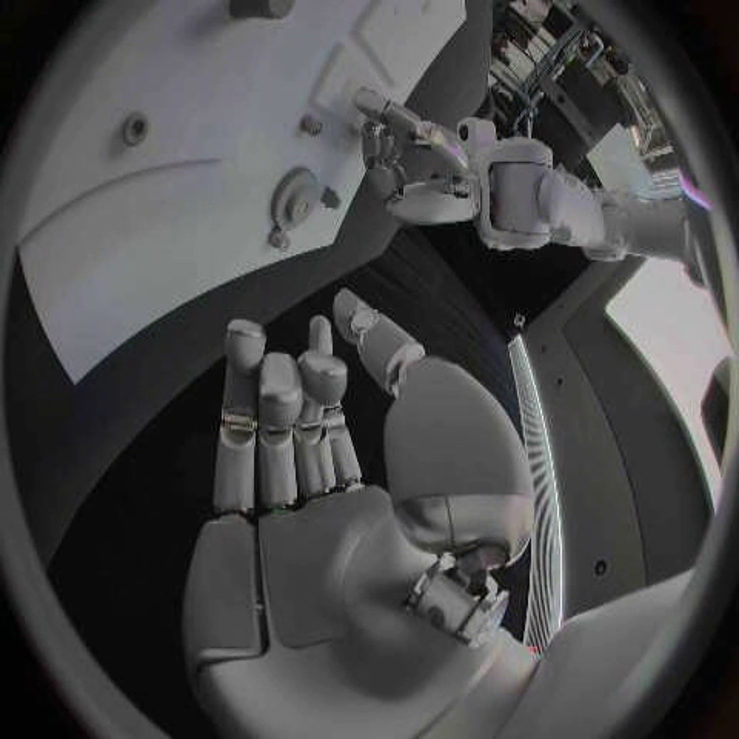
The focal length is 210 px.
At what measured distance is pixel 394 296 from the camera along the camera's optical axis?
137.7 cm

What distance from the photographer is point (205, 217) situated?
0.12 m

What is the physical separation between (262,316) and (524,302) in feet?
9.62

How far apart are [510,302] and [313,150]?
283.5cm

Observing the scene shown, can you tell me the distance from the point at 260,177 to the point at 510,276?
2.82m

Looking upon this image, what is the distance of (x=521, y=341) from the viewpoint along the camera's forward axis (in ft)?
7.26

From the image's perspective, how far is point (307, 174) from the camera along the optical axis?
172mm

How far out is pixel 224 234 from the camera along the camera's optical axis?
14.7 cm

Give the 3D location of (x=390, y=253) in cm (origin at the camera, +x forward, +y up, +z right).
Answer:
(152.1, 72.5, 20.7)

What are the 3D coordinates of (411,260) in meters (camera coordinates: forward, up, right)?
(1.713, 0.765, 0.425)

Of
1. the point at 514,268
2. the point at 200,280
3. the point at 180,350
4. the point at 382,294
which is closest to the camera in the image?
the point at 200,280

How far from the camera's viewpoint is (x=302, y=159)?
0.16 m

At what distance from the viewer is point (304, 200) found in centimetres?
18.4

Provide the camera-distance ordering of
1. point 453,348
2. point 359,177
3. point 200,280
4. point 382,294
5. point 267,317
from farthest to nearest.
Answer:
point 453,348 > point 382,294 > point 267,317 > point 359,177 > point 200,280

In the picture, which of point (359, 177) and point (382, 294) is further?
point (382, 294)

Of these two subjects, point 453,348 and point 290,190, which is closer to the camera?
point 290,190

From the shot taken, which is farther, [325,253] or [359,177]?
[325,253]

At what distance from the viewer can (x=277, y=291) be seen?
31.7 centimetres

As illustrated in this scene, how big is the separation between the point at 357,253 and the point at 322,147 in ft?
1.23

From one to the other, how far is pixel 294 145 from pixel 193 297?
0.493 ft

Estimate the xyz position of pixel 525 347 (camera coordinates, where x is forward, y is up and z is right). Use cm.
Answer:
(217.5, 22.2, 207.7)

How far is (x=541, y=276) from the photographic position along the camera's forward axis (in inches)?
75.13

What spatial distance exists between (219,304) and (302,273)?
0.17 m
